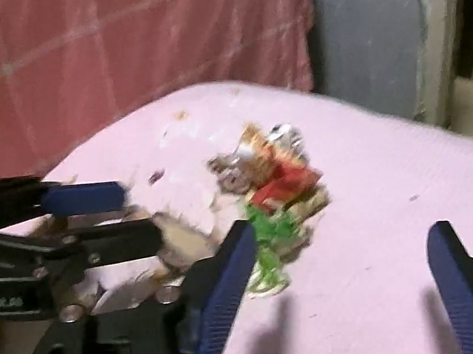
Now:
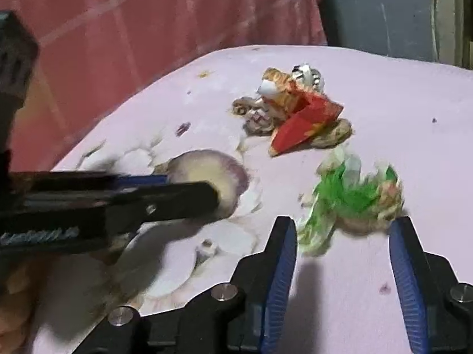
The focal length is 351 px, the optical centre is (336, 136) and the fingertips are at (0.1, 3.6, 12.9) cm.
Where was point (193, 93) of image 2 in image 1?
[169, 136]
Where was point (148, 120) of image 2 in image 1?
[121, 160]
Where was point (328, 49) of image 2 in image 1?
[311, 98]
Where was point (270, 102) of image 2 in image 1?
[247, 165]
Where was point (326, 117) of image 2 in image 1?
[302, 188]
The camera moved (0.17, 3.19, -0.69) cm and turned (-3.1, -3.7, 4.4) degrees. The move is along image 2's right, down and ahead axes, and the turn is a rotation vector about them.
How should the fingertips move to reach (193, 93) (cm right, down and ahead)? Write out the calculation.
Match in image 1: (169, 136)
Lens distortion: too large to triangulate
Estimated depth ≈ 28.0 cm
Right of the camera ≈ -12.2 cm
Down from the camera ≈ -3.7 cm
Offset = (right, down, depth) − fingertips = (-12.2, -3.7, 28.0) − (0.1, 3.6, 12.9) = (-12.3, -7.3, 15.1) cm
If I closed now, would that point be between the fingertips? no
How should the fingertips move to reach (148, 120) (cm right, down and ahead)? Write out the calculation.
Match in image 1: (121, 160)
Lens distortion: too large to triangulate
Estimated depth ≈ 26.0 cm
Right of the camera ≈ -15.6 cm
Down from the camera ≈ -1.4 cm
Offset = (right, down, depth) − fingertips = (-15.6, -1.4, 26.0) − (0.1, 3.6, 12.9) = (-15.7, -5.0, 13.1) cm
If I closed now, would that point be between the fingertips? no
